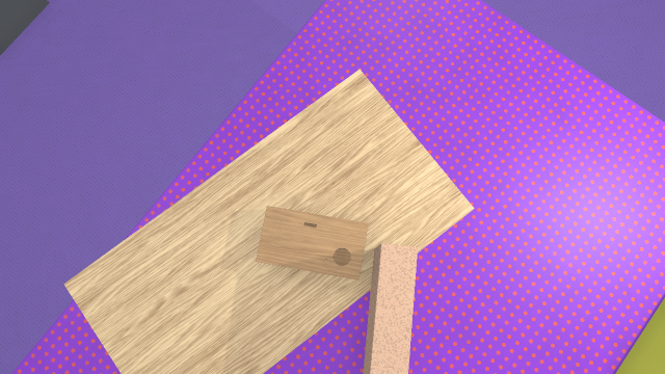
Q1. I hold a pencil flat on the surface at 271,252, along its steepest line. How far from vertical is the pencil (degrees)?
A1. Approximately 90 degrees.

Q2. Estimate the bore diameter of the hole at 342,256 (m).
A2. Approximately 0.030m.

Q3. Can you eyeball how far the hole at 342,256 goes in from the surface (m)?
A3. Approximately 0.016m.

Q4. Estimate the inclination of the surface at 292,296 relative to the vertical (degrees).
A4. Approximately 90 degrees.

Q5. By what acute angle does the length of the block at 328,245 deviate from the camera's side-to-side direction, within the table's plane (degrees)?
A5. Approximately 10 degrees.

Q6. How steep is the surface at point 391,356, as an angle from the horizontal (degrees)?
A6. Approximately 0 degrees.

